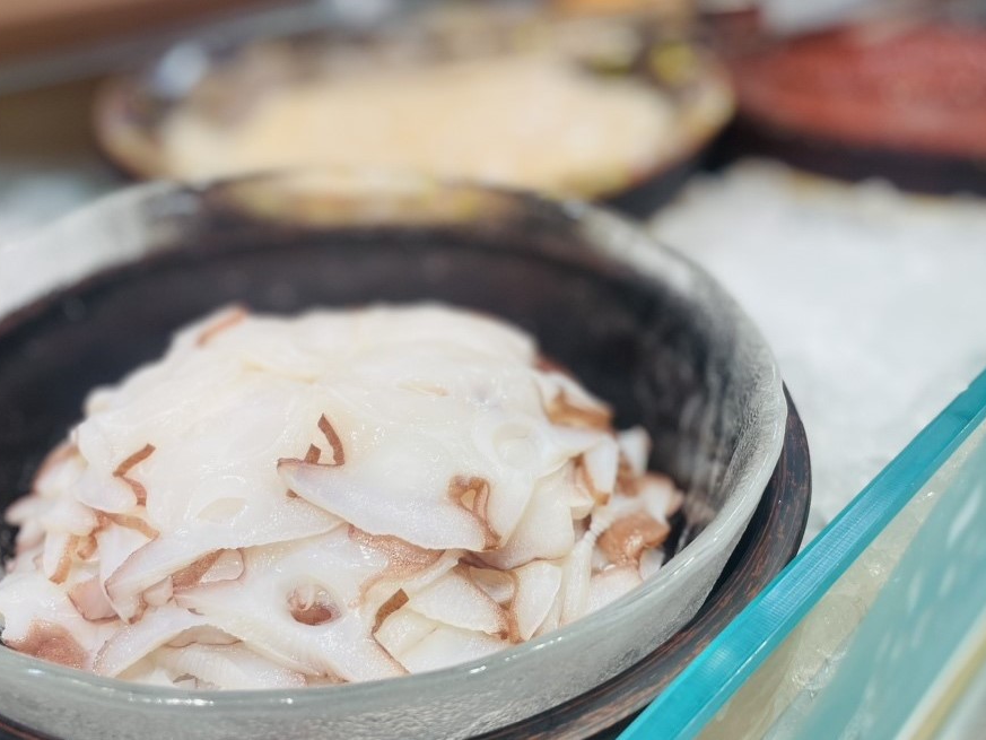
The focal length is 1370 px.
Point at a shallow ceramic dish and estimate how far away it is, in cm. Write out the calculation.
Pixel: (426, 50)
Edge pixels: (99, 93), (731, 87)
Apparent size = √((731 - 99)² + (93 - 87)²) = 632 px
True size ≈ 26.0 cm
Depth = focal length · true size / apparent size = 1370 · 26.0 / 632 = 56.4 cm
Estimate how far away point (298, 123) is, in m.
0.539
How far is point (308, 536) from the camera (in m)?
0.258
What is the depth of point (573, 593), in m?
0.267
